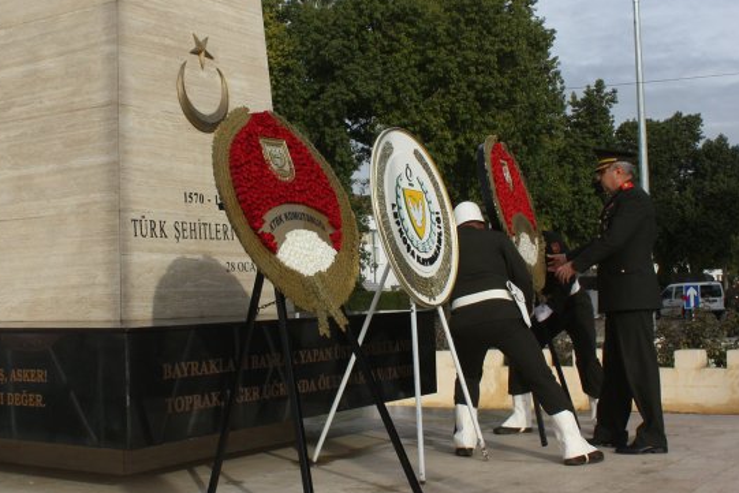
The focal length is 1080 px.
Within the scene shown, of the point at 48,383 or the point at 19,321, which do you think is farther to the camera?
the point at 19,321

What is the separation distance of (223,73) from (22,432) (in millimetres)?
3475

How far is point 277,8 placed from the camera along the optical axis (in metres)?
37.8

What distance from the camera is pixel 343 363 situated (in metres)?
8.09

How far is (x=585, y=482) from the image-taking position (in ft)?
22.6

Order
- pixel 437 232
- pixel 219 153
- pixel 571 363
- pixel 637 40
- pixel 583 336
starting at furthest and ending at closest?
pixel 637 40 > pixel 571 363 > pixel 583 336 > pixel 437 232 > pixel 219 153

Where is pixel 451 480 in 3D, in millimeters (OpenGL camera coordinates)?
(518, -1495, -7089)

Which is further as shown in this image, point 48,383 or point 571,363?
point 571,363

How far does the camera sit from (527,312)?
8.68m

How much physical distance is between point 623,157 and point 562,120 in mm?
29696

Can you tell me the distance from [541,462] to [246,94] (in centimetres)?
379

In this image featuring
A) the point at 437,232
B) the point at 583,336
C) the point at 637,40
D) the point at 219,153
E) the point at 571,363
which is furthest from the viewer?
the point at 637,40

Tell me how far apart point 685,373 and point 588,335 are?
265 centimetres

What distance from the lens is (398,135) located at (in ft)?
24.7

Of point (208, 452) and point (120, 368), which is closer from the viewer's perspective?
point (120, 368)

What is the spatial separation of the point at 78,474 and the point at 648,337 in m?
4.16

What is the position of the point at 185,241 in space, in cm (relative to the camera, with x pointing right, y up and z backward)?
(-140, 4, -812)

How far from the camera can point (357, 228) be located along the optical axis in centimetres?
657

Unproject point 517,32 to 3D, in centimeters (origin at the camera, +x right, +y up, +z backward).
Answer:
(457, 668, -3403)

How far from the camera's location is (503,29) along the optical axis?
33860mm

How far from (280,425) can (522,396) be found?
229 centimetres

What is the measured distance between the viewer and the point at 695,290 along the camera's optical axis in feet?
138

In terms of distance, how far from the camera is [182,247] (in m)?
8.09
